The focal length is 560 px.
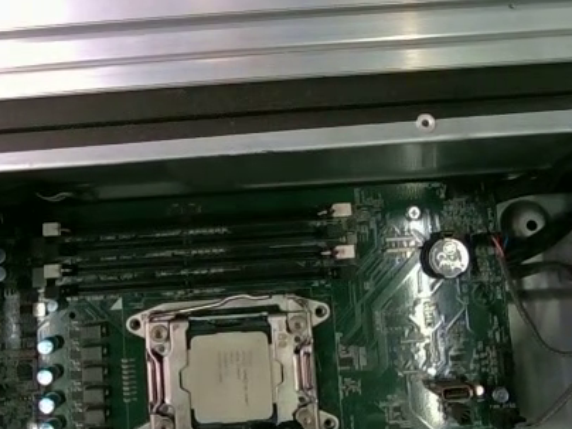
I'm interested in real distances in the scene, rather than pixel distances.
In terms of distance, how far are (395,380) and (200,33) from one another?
0.22m

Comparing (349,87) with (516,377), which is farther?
(516,377)

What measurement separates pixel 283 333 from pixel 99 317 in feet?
0.31

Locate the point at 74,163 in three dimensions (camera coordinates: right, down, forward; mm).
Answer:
(-54, -13, 138)

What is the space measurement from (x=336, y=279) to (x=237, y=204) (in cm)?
6.3

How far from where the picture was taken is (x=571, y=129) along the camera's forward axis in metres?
0.15

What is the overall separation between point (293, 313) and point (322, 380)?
0.04 m

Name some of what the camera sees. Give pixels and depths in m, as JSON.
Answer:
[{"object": "cpu cover", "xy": [156, 361], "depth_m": 0.273}]

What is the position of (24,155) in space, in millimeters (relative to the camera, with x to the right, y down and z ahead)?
(-67, -15, 137)

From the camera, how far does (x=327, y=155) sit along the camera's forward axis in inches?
6.13

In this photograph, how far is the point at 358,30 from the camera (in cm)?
32.9

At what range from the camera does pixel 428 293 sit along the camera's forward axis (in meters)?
0.29

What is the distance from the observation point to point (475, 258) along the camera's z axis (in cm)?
29.8

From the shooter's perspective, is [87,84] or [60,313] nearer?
[60,313]

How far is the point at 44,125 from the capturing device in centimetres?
13.8

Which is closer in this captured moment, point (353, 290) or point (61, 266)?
point (61, 266)

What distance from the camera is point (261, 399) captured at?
27.4 cm

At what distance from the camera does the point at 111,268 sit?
279 millimetres
